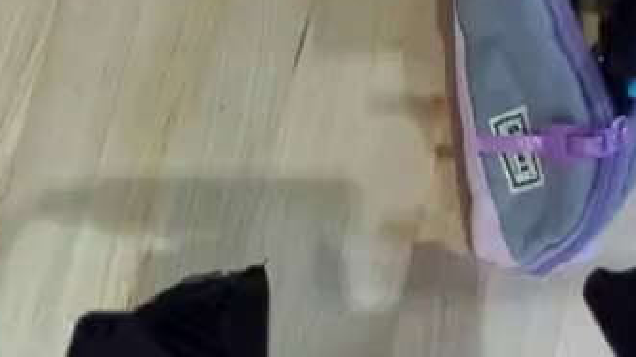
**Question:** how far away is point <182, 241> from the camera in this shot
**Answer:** 38.0 cm

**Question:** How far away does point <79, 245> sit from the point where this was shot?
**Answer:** 37.3 cm

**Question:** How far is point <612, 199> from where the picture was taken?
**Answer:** 31.7 cm

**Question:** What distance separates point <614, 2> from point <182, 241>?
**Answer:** 24.0 cm

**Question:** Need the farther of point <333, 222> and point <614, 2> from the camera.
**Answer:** Point <333, 222>

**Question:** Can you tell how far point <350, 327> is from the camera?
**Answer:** 38.3 cm

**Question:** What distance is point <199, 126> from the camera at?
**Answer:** 38.9 cm

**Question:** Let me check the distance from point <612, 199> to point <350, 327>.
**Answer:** 14.9 cm

